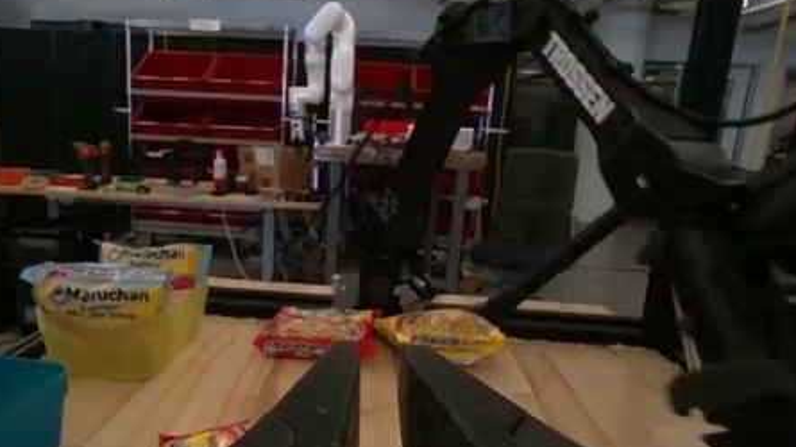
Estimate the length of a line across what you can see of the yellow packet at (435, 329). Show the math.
True size ≈ 11.9 cm
Edge pixels: (395, 316), (497, 349)
Size in pixels = √((497 - 395)² + (349 - 316)²) = 107 px
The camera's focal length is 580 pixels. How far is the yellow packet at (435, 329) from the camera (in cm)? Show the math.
Distance from the camera = focal length × true size / size in pixels = 580 × 11.9 / 107 = 64.5 cm
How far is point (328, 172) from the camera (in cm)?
283.5
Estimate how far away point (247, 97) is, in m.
4.47
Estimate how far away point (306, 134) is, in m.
2.84
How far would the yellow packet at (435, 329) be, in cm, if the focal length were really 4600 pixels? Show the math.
Distance from the camera = focal length × true size / size in pixels = 4600 × 11.9 / 107 = 511.6 cm
